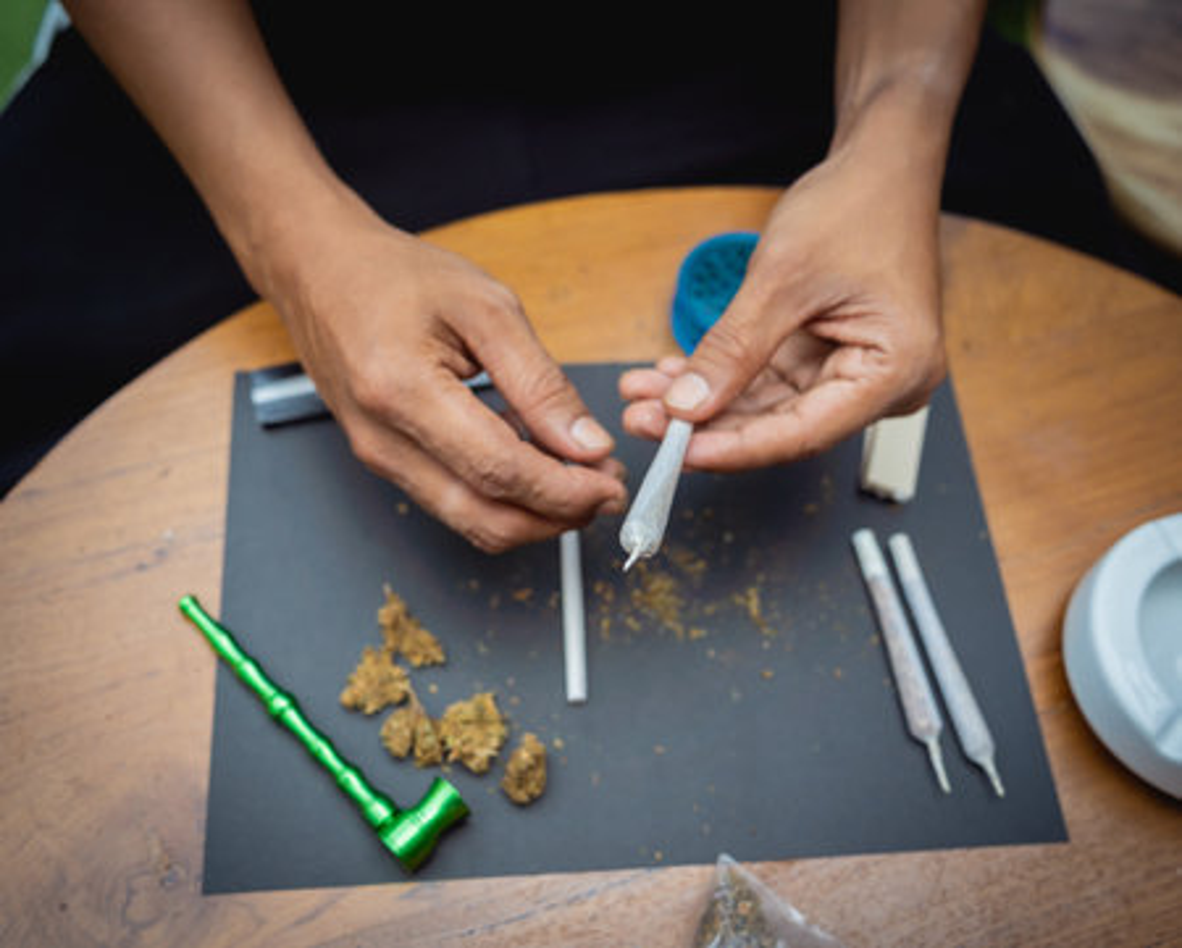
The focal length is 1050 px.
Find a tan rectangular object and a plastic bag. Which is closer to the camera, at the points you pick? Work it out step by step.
Tan rectangular object: pixel (894, 455), depth: about 41.1 cm
Plastic bag: pixel (752, 915), depth: about 34.5 cm
Comparison: 34.5 < 41.1
Closer to the camera: plastic bag
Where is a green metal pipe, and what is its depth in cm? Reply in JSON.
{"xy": [348, 775], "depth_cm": 35.8}
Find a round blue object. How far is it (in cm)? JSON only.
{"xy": [707, 284], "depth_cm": 42.7}
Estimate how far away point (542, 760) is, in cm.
36.5
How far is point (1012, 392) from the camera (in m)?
0.431
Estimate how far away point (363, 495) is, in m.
0.416
